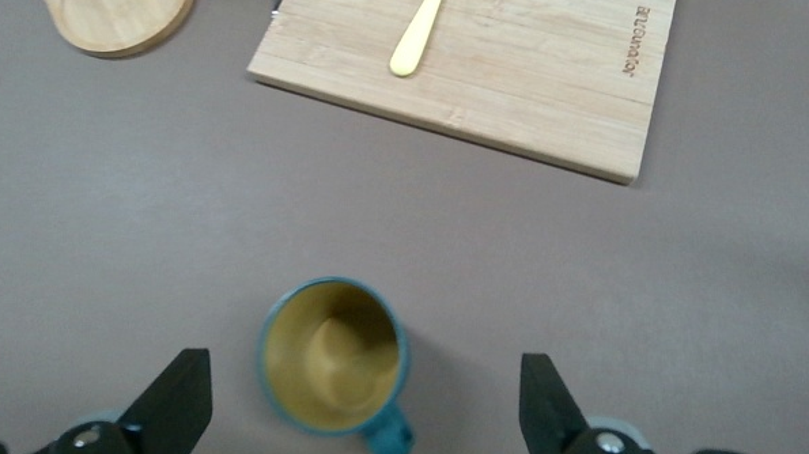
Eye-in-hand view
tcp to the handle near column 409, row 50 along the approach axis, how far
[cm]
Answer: 28.8 centimeters
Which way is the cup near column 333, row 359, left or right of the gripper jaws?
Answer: Left
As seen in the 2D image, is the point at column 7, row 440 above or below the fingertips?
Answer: Below
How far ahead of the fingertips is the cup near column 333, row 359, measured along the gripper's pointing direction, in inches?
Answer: 8.1 inches
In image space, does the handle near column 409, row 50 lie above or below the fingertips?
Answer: Above
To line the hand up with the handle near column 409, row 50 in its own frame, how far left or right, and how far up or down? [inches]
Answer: Right: 0.7 inches, up: 5.8 inches
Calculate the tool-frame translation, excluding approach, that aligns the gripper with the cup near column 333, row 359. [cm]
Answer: Left: 3.7 centimeters, down: 8.3 centimeters
